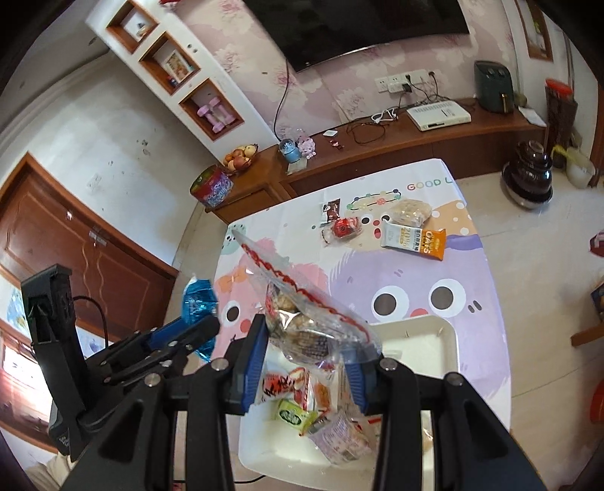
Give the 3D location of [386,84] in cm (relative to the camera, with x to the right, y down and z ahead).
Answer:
(49.7, -104.1, 100.7)

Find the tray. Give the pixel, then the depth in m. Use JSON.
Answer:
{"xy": [449, 340], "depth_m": 0.252}

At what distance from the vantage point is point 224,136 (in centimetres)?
131.1

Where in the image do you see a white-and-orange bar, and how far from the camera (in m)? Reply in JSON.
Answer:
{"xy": [413, 240], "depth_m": 0.371}

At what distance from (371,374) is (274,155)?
138.6cm

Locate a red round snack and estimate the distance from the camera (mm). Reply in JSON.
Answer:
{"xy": [345, 226], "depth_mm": 456}

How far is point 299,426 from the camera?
0.312 meters

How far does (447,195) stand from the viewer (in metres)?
0.400

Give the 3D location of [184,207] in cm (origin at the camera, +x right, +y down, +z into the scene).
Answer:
(-134.5, -60.4, 234.0)

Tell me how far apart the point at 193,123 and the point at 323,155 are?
88.6 cm

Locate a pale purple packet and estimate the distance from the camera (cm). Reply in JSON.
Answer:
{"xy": [341, 439], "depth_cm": 24.4}

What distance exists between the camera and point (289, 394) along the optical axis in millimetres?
329

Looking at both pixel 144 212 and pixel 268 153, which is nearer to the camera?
pixel 268 153

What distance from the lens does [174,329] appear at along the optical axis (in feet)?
0.570

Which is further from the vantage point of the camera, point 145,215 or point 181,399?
point 145,215

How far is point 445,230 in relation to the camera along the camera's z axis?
336mm

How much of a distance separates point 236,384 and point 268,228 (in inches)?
22.47

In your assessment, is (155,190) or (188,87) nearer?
(188,87)

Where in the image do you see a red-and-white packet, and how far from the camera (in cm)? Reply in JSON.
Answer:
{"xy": [281, 383], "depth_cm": 31.8}

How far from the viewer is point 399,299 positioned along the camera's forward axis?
1.190 ft

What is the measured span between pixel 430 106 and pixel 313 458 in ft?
5.121

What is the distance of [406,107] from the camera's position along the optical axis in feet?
3.564

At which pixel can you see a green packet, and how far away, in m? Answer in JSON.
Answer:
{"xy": [292, 413], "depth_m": 0.329}
